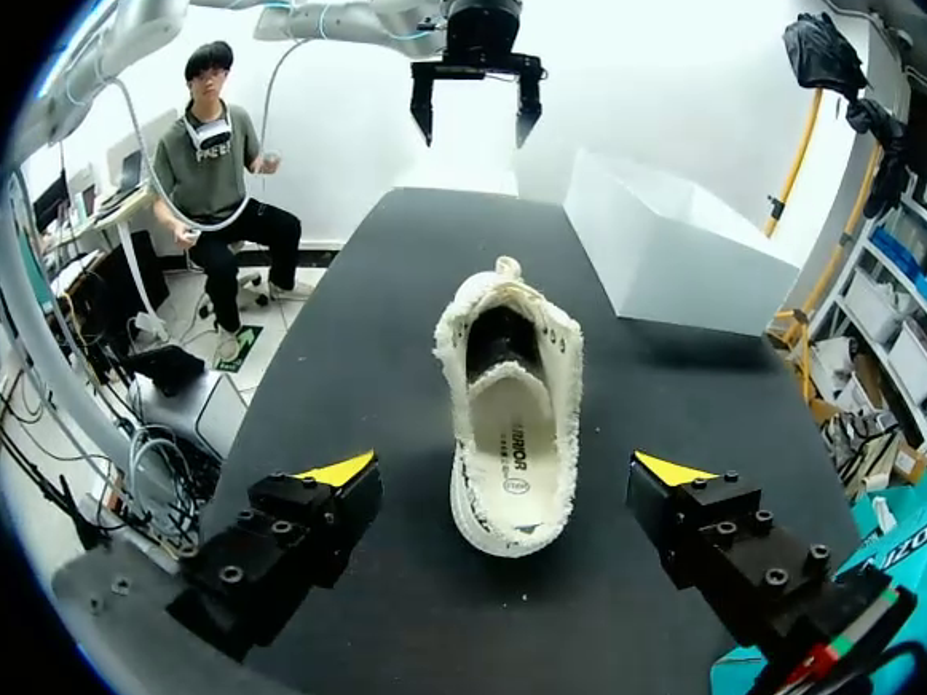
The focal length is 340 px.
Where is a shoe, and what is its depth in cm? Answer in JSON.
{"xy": [508, 346], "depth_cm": 24.0}
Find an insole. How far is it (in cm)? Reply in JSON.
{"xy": [514, 464], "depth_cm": 20.9}
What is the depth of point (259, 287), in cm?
143.1
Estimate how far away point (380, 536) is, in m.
0.184
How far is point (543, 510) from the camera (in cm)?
18.7
